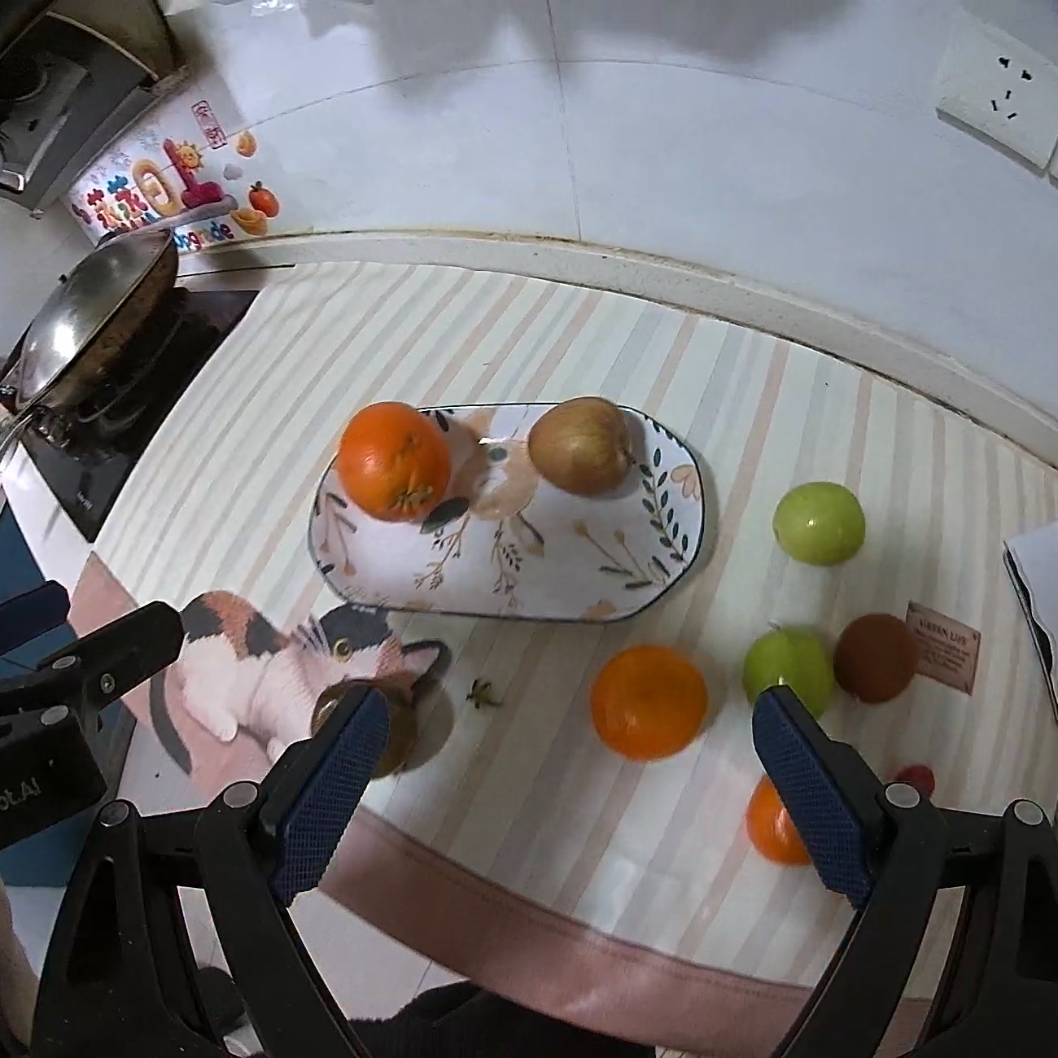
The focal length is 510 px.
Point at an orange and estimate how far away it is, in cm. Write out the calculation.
Location: (646, 699)
Edges: (606, 744), (689, 662)
Apparent size = √((689 - 606)² + (744 - 662)²) = 117 px
Actual size ≈ 6.3 cm
Distance = focal length × actual size / apparent size = 510 × 6.3 / 117 = 27.5 cm
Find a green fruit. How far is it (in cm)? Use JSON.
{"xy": [786, 655], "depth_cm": 25.3}
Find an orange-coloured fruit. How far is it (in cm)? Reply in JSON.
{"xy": [768, 824], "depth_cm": 22.8}
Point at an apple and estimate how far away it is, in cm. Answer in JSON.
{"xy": [818, 523], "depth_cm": 28.0}
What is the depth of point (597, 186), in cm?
34.1
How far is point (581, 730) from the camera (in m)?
0.292
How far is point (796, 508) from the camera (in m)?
0.289
